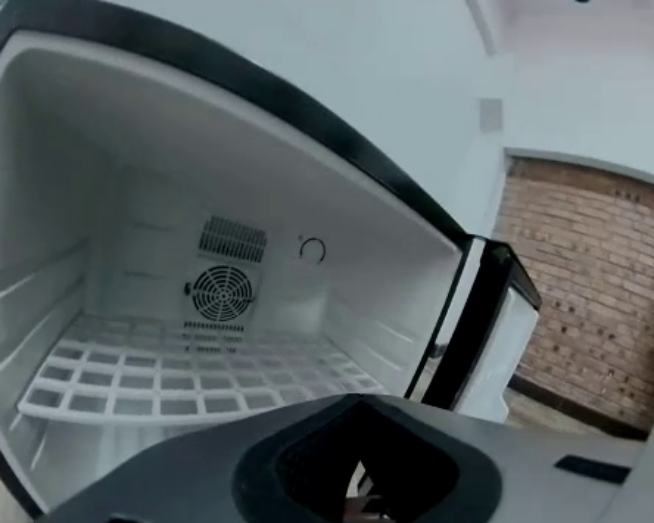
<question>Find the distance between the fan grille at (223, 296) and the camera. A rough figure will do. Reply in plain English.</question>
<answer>Approximately 30 centimeters.</answer>
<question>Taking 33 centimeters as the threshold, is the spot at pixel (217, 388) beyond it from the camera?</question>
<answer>No</answer>
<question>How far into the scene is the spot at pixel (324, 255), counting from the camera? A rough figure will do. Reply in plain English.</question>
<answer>That's 38 centimeters.</answer>
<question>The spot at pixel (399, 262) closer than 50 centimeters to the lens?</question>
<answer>Yes</answer>
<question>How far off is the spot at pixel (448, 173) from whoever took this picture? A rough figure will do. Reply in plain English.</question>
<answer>97 centimeters from the camera.</answer>
